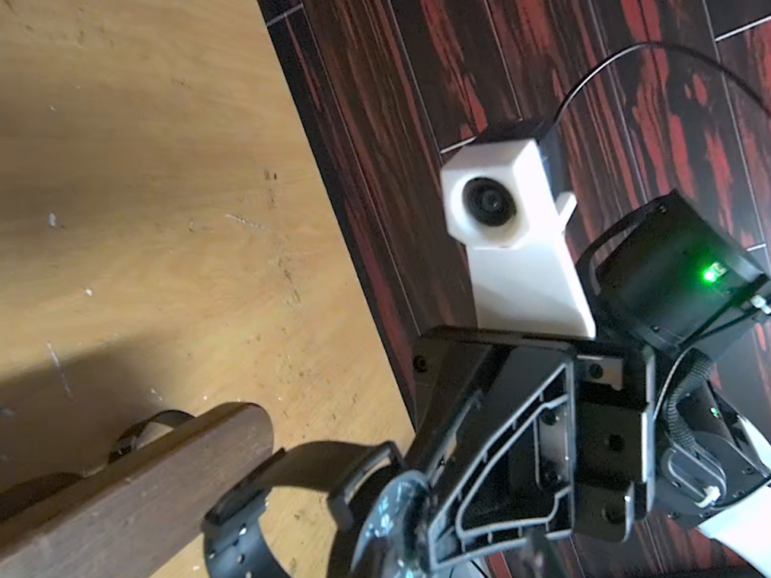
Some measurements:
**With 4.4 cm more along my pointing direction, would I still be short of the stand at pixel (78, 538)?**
yes

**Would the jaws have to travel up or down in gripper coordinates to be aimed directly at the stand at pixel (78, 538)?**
down

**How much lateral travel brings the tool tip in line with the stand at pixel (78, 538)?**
left 14.5 cm

